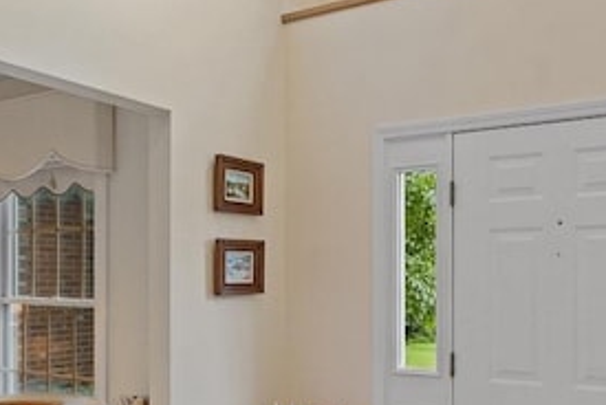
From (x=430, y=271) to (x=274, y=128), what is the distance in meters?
1.06

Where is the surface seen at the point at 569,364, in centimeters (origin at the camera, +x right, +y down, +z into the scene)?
(106, 64, 250)

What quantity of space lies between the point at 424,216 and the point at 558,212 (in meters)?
0.63

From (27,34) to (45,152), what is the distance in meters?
1.18

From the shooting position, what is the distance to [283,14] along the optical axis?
11.6ft

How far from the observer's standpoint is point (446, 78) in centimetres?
298

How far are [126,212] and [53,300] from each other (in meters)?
0.72

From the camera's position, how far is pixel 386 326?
301cm

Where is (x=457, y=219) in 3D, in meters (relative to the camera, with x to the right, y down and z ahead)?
(0.68, 0.07, 2.88)

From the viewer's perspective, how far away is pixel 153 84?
2.82 m

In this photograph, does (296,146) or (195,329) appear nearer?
(195,329)

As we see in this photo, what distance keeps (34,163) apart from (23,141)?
0.14 meters

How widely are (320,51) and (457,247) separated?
1199 millimetres

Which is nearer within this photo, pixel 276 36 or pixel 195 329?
pixel 195 329

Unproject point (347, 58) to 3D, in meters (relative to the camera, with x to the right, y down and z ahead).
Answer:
(0.22, -0.66, 3.30)

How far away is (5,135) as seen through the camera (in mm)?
3674

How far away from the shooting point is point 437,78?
118 inches

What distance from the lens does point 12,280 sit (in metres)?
3.90

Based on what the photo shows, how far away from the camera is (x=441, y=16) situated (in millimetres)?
3028

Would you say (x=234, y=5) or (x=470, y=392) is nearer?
(x=470, y=392)

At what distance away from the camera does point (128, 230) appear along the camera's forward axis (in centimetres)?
332
